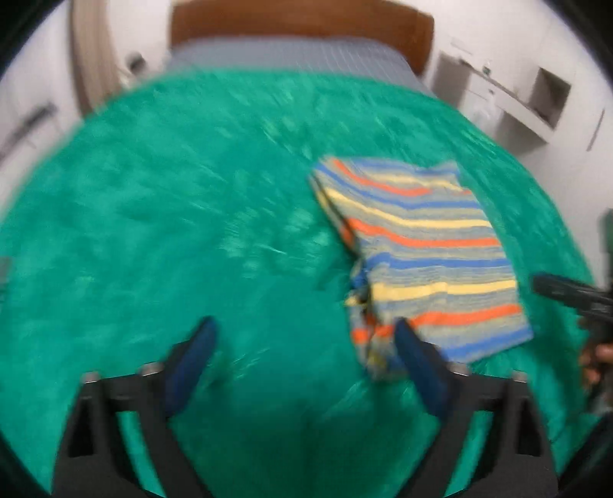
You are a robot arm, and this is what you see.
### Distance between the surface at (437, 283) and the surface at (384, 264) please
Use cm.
5.1

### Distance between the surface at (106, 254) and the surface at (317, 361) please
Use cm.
22.1

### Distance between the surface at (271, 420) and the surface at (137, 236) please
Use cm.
20.3

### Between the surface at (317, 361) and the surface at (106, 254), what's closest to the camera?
surface at (317, 361)

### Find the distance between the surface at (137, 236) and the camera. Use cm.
19.3

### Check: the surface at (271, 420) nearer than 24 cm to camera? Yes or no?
Yes

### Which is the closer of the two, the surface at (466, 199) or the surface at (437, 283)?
surface at (437, 283)

